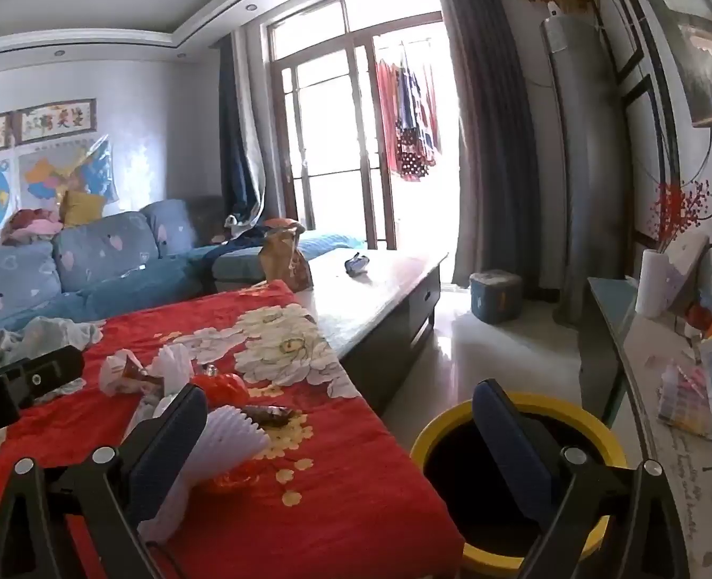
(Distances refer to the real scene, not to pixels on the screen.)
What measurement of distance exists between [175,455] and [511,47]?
2347mm

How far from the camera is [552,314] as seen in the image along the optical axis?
1766 millimetres

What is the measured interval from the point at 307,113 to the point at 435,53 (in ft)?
4.273

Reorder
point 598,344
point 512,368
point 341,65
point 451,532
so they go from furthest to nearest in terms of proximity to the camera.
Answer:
1. point 341,65
2. point 512,368
3. point 598,344
4. point 451,532

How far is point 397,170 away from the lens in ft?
9.744

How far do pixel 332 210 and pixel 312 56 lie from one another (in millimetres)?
1498

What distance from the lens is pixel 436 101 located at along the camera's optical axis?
2.536 metres

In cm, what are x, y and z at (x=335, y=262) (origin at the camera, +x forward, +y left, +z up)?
(170.4, 10.9, 14.2)

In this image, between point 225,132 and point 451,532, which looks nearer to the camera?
point 451,532

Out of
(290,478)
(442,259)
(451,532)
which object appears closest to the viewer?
(451,532)

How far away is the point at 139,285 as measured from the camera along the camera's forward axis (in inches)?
71.57

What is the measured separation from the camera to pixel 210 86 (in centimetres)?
285.9

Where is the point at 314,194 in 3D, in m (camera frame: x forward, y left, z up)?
(2.914, 0.376, 0.877)

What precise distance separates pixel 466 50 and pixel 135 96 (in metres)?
3.080

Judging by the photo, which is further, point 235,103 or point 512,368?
point 235,103

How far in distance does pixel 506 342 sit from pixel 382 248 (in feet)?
4.738

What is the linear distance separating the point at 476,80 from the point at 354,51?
1165 mm

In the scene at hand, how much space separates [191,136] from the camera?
9.910 ft

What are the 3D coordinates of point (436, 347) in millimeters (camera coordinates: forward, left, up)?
(1607, -409, -292)

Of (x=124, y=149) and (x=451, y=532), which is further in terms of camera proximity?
(x=124, y=149)

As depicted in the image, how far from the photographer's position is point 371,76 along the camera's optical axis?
2278 millimetres

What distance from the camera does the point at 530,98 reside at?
1.557 metres

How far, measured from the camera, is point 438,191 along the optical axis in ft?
9.365
